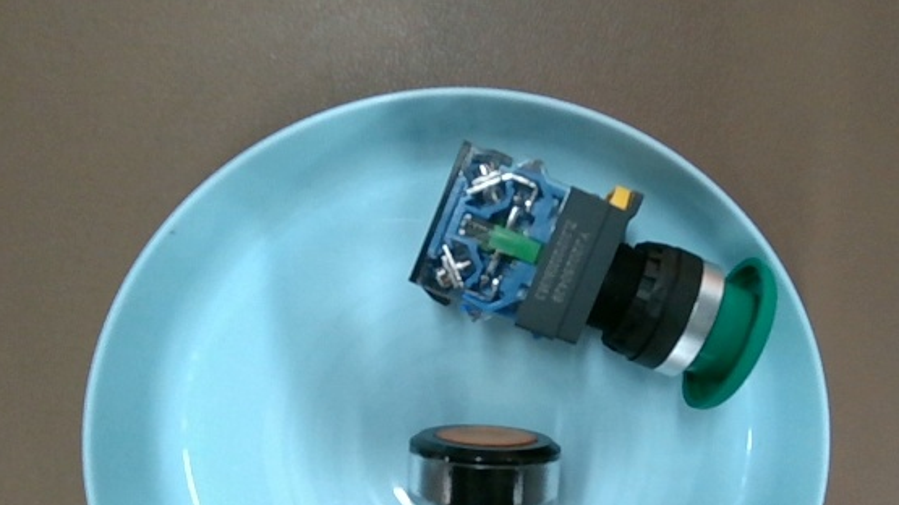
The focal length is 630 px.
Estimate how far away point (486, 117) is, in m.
0.146
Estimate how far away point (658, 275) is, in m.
0.140
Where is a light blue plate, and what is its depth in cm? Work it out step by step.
Location: (272, 360)
Edge pixels: (91, 374), (818, 363)
Apparent span = √((818 - 91)² + (374 - 363)²) = 727 px
Actual span ≈ 17.5 cm
Depth = focal length · actual span / apparent span = 630 · 17.5 / 727 = 15.2 cm
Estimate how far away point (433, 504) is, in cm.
13.5
